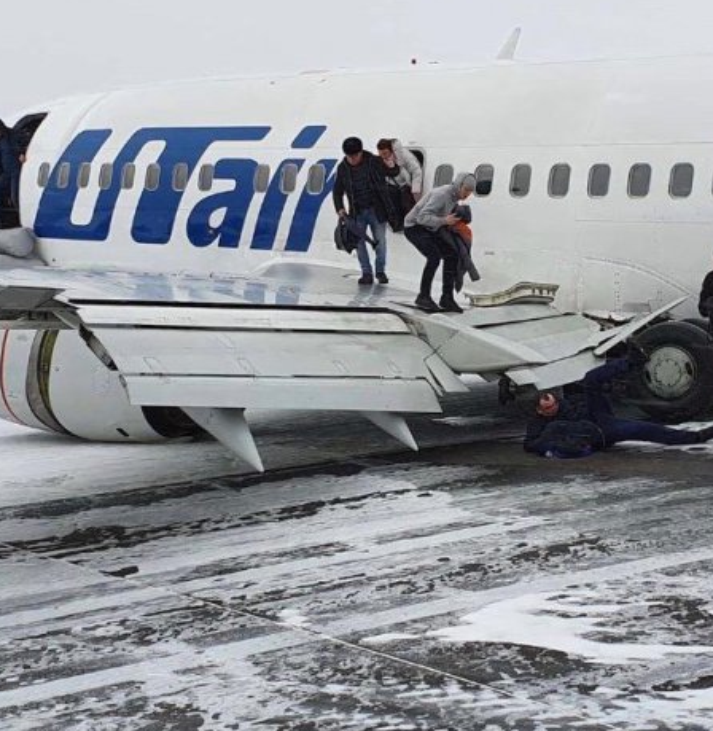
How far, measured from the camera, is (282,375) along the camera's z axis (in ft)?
43.1

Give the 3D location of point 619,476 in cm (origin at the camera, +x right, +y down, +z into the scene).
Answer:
(225, 95, 1379)

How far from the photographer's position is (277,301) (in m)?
14.6

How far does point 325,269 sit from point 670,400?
4.22 meters

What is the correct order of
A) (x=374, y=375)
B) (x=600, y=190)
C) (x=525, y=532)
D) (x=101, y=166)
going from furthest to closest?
(x=101, y=166) > (x=600, y=190) > (x=374, y=375) > (x=525, y=532)

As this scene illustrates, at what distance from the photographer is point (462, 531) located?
11.9 metres

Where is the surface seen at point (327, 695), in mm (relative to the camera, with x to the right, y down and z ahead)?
(-150, 1684, 8302)

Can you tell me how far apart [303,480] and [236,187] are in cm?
542

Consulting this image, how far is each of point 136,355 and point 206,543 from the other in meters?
1.52

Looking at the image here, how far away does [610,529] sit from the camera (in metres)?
11.8

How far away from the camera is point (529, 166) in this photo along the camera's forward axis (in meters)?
16.9

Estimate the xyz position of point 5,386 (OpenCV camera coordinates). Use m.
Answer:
(-3.51, 0.21, 16.26)

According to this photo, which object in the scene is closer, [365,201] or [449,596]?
[449,596]

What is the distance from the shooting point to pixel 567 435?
48.6ft

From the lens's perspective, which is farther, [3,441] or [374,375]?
[3,441]

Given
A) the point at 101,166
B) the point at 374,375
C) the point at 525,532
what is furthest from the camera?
the point at 101,166

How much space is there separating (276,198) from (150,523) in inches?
258

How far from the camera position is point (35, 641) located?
9.45 metres

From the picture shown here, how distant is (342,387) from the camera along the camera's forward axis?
13512mm

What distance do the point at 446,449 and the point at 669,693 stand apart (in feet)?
25.2

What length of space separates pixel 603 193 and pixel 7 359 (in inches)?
245

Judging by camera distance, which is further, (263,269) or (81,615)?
(263,269)

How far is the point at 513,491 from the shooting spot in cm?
1337
